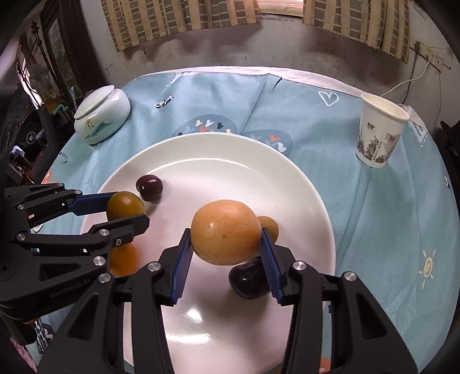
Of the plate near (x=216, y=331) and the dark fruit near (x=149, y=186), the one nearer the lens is the plate.
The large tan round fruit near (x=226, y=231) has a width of 43 mm.
